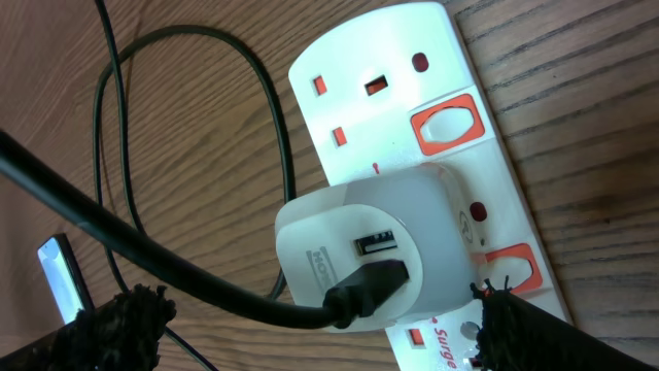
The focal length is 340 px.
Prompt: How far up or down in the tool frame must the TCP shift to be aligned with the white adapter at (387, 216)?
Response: 2.4 centimeters up.

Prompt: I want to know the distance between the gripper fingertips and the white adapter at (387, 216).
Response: 3.1 centimeters.

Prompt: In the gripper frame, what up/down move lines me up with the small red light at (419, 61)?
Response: 6.2 centimeters up.

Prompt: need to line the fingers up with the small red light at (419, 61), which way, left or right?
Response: Right.

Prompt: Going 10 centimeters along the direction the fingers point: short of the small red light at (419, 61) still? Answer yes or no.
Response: No.

